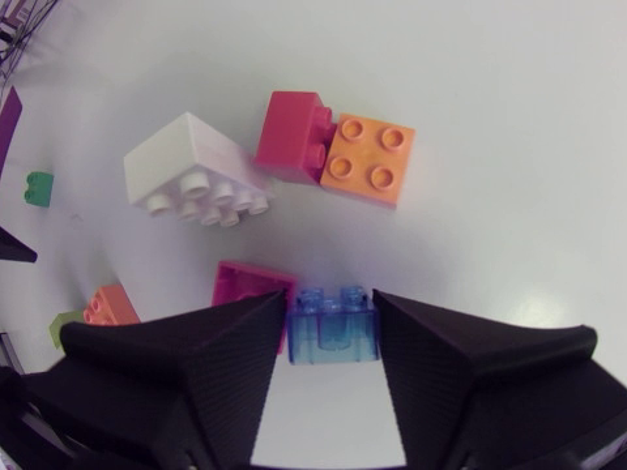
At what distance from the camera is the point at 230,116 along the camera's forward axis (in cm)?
14.7

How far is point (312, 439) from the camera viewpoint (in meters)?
0.129

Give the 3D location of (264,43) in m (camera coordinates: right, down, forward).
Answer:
(-0.030, -0.109, 0.144)

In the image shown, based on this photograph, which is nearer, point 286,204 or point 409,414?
point 409,414

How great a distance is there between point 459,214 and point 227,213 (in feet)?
0.331

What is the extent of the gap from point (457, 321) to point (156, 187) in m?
0.092

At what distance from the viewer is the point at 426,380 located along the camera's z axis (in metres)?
0.060

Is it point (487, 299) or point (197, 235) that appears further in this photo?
point (197, 235)

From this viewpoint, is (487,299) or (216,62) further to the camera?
(216,62)

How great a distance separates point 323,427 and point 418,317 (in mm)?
99

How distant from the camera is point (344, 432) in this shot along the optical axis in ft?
0.411

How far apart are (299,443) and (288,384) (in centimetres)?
3.8

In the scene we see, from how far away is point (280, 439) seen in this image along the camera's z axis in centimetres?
13.4

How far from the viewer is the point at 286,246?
0.136 m

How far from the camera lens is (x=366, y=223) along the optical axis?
0.416ft

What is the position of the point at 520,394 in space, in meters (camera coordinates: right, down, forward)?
(0.034, 0.028, 0.036)

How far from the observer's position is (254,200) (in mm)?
126

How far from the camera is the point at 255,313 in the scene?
7.8 centimetres

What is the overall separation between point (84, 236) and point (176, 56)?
0.487ft

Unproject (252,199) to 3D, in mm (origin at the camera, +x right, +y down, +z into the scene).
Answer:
(-26, -15, 124)

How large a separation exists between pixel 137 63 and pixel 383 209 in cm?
21.4
